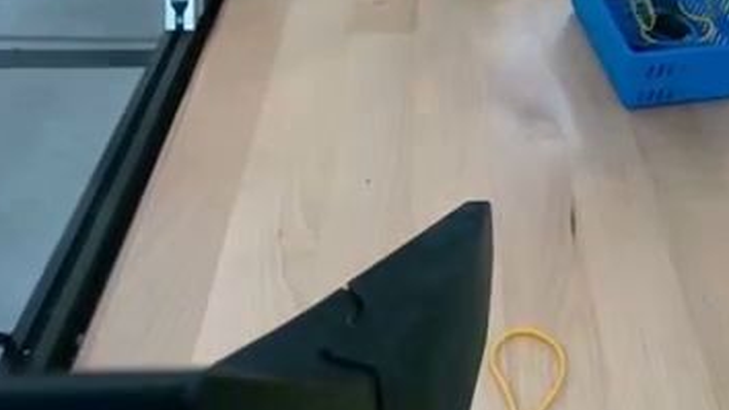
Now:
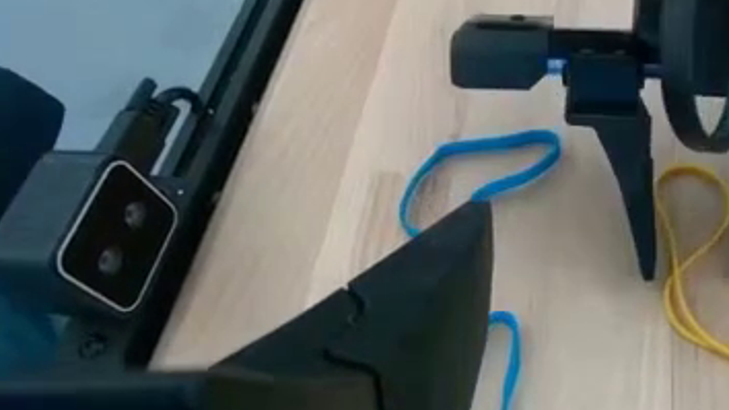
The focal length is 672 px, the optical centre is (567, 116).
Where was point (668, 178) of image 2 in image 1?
[502, 344]
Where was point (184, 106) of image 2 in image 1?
out of view
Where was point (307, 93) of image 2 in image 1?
[140, 316]
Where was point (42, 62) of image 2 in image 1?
out of view
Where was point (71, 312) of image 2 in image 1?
out of view
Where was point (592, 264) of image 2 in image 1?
out of view
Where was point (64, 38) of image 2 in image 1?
out of view
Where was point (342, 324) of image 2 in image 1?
on the gripper
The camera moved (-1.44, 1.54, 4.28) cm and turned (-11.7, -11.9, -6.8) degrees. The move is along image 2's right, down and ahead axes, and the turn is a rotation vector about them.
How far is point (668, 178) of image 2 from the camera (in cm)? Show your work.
Match in image 1: (502, 344)
Lens distortion: small
Corrected for the turn = (502, 344) rotated by (11.7, 11.9, 6.8) degrees = (625, 198)
Disparity in x = 625 - 668 = -43 px
Pixels from centre = 625 - 567 = 58 px
Depth = (focal length * move right - pixels from centre * move ahead) / disparity = (672 * (-1.44) - 58 * 4.28) / (-43) = (-967.68 - 248.24) / (-43) = -1215.92 / (-43) = 28.3 cm
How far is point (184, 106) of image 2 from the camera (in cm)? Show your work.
Match in image 1: out of view, so can't triangulate
Depth ~ 30.8 cm
